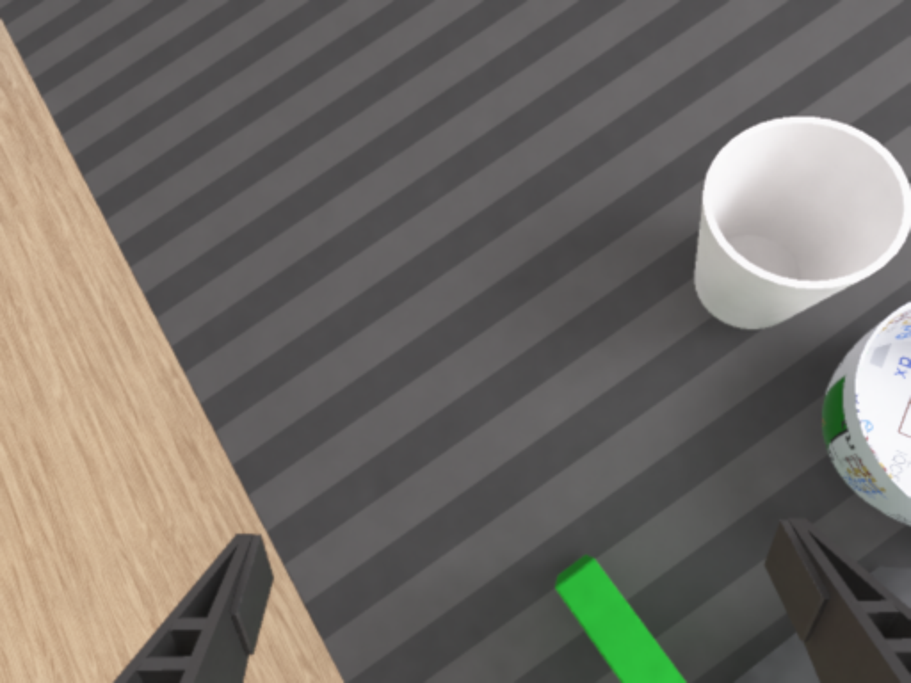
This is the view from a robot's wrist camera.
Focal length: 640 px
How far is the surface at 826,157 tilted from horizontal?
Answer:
About 82 deg
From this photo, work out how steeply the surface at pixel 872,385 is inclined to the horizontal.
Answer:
About 0 deg
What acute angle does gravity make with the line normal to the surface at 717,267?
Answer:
About 82 deg
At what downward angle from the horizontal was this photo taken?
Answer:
About 70 deg
